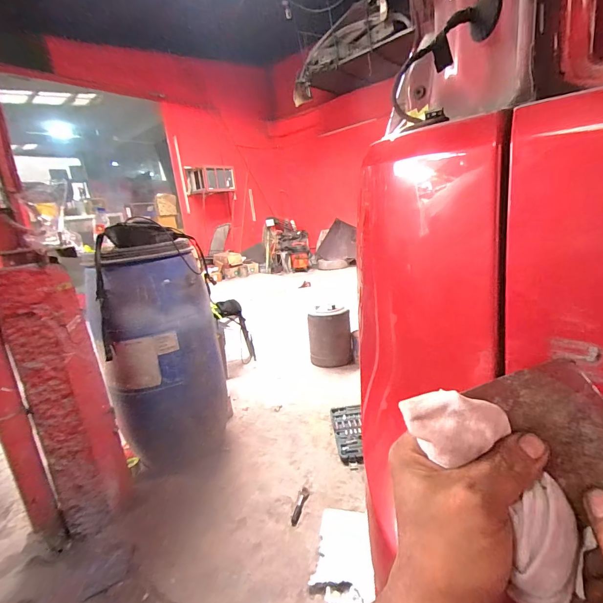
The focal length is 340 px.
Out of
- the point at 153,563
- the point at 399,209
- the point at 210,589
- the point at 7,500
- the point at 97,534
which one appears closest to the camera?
the point at 399,209

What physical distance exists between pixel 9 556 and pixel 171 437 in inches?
23.73

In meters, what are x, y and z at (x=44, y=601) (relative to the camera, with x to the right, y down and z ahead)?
(-0.770, 0.900, 1.015)

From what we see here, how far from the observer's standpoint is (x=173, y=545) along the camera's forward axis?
1137mm

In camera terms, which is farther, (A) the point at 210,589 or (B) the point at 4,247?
(B) the point at 4,247

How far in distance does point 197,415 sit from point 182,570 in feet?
2.03

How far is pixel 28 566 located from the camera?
1114 mm

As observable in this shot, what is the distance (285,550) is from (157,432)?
0.69 metres

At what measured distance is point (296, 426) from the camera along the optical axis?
5.841 ft

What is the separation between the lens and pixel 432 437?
0.688 feet

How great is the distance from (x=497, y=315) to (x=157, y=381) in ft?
4.42

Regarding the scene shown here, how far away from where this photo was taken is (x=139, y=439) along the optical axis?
142.2 cm

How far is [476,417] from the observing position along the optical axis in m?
0.20

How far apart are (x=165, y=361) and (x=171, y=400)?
0.19m

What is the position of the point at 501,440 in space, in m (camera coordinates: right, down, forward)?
(0.125, 0.087, 0.211)

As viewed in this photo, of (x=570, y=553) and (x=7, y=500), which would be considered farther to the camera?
(x=7, y=500)

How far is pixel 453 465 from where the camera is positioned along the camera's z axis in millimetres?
204

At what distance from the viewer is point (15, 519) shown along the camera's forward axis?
1.35m

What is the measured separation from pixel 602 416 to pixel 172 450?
1618 millimetres

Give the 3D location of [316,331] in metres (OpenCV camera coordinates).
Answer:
(0.106, 0.211, 2.417)

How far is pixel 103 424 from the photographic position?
3.931ft

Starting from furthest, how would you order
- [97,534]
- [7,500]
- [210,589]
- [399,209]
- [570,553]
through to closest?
[7,500], [97,534], [210,589], [399,209], [570,553]

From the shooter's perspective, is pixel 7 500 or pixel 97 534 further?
pixel 7 500
